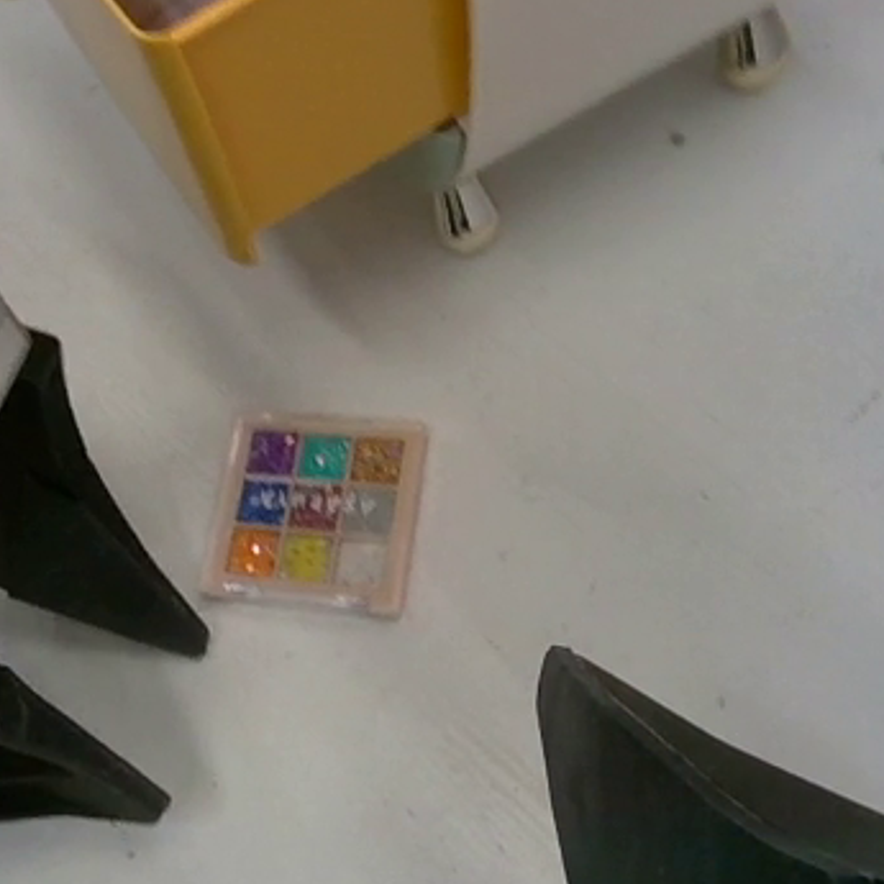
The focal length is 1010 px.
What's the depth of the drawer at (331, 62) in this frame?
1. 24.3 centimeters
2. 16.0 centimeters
1
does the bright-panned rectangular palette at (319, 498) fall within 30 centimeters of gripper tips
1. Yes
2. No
1
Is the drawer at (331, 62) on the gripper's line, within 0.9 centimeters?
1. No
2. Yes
1
